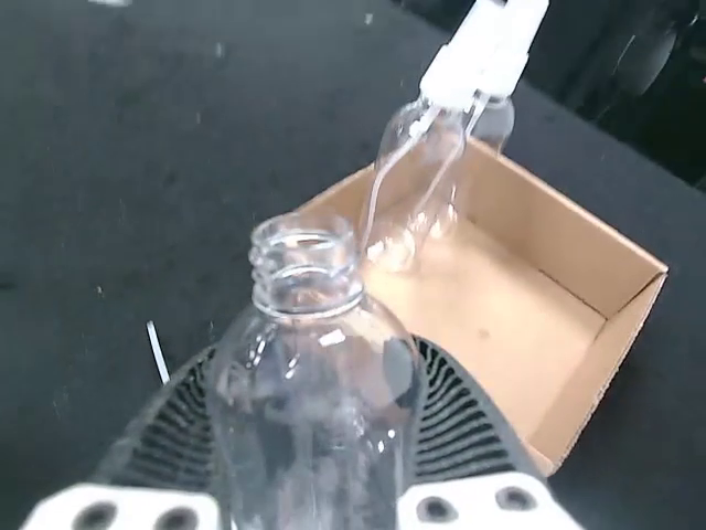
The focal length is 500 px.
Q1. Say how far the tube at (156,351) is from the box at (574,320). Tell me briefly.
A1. Looks like 23.1 centimeters.

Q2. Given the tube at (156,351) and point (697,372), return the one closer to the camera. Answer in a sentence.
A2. The nearer one is the tube at (156,351).

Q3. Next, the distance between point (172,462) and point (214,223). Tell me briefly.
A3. Looks like 20.4 centimeters.

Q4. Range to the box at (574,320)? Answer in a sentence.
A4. That's 29.6 centimeters.

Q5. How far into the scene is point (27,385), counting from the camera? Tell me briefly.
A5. Looks like 21.8 centimeters.

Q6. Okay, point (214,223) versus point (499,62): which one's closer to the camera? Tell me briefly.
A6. Going with point (499,62).

